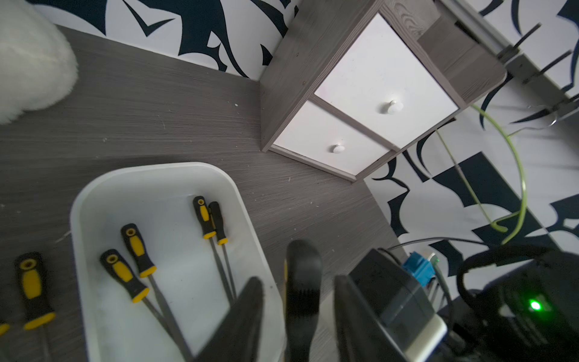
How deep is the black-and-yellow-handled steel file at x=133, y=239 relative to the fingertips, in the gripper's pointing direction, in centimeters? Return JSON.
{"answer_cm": 11.3}
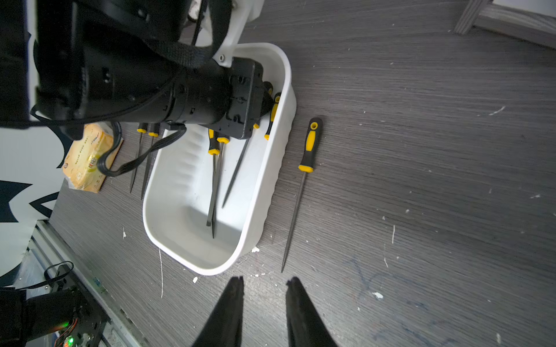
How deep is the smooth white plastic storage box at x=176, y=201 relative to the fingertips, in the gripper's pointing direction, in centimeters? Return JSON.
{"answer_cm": 17.8}
